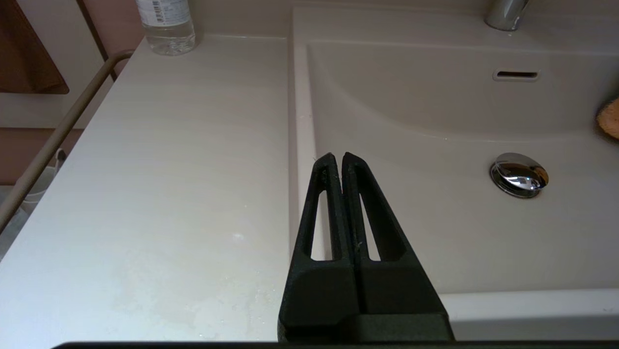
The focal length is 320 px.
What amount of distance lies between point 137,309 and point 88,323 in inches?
1.26

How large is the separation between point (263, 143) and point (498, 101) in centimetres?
34.6

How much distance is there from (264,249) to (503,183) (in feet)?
1.113

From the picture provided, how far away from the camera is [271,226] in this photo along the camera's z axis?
0.941ft

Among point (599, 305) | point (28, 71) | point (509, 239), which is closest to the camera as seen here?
point (599, 305)

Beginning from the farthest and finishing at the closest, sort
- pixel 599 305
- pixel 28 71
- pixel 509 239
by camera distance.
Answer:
pixel 28 71, pixel 509 239, pixel 599 305

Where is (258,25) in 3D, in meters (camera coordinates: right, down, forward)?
(-0.082, -0.239, 0.515)

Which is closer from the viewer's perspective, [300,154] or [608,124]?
[300,154]

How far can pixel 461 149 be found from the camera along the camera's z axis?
471 mm

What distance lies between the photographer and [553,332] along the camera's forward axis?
201 mm

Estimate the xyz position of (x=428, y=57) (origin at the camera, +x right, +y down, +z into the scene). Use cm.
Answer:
(15.8, -15.5, 42.3)

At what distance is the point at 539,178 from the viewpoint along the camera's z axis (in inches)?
16.52

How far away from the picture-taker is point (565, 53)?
1.383 feet

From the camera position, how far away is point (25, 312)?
0.732 feet

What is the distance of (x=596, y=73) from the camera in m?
0.434

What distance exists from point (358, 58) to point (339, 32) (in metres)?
0.045

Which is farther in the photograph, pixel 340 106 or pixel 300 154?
pixel 340 106

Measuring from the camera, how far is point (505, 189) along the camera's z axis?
42.3cm

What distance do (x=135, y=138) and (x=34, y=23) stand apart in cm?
36.0

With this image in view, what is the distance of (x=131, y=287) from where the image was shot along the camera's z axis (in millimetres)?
240

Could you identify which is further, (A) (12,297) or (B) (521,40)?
(B) (521,40)

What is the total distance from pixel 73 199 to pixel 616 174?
655 millimetres

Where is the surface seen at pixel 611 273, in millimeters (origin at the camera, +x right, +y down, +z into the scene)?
(333, 109, 346)
